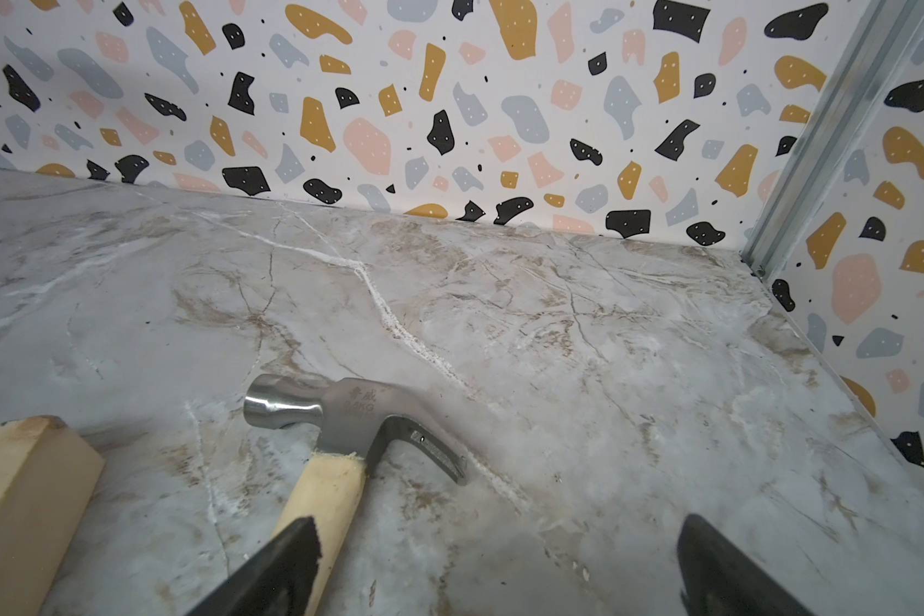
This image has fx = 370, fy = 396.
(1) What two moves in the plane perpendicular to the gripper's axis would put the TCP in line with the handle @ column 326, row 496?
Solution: 82mm left and 55mm down.
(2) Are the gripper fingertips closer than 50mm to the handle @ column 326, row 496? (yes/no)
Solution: No.
